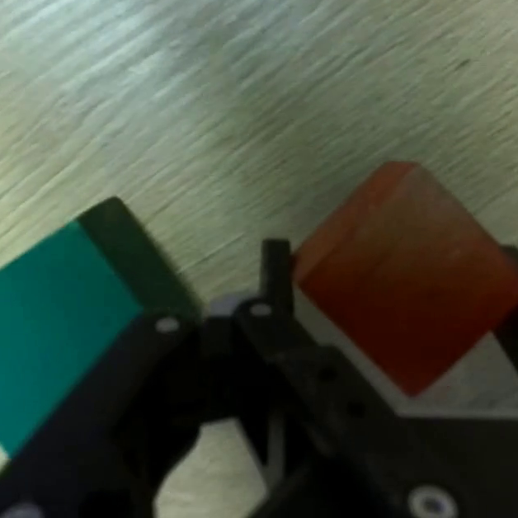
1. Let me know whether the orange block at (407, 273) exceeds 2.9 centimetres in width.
yes
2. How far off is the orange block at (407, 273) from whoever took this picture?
~14.2 centimetres
